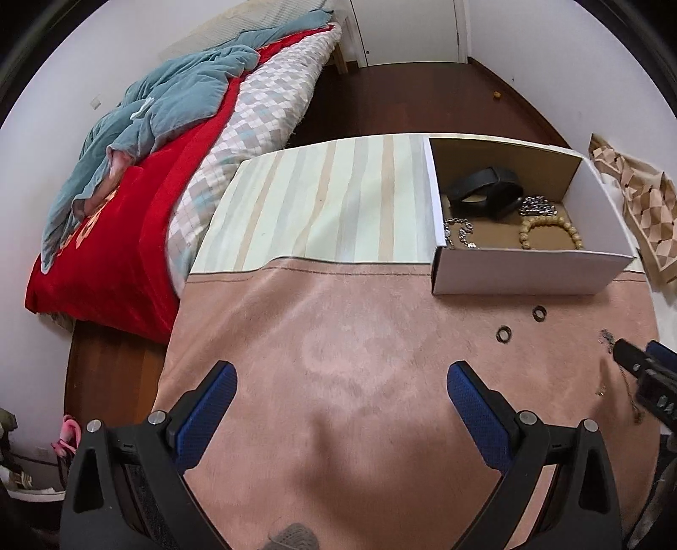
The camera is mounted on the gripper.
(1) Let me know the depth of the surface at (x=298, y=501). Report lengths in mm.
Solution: 152 mm from the camera.
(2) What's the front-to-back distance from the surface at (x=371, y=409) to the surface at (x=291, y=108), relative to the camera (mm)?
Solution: It's 284 mm deeper.
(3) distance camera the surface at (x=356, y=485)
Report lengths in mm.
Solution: It's about 152 mm away.
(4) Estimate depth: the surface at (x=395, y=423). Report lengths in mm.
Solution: 168 mm or so.
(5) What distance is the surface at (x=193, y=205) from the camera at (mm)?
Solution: Estimated at 301 mm.
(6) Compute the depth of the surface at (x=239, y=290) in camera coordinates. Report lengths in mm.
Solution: About 245 mm.
